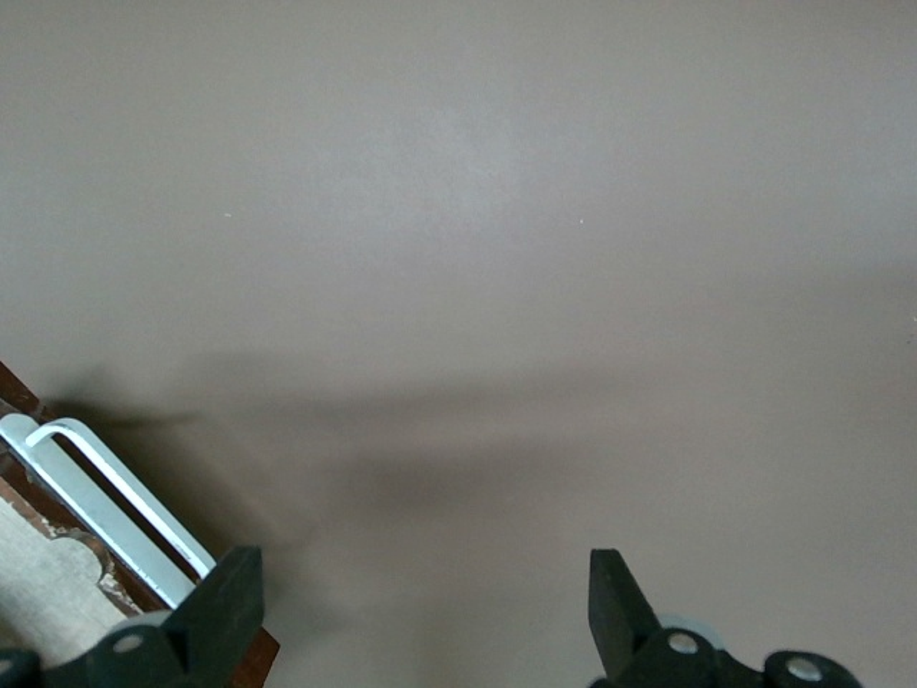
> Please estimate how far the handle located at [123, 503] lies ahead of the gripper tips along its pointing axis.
22.7 centimeters.
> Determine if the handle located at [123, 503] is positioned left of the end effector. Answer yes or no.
Yes.
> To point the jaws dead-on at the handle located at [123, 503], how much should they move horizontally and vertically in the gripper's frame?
Left 23.3 centimeters, down 9.7 centimeters.
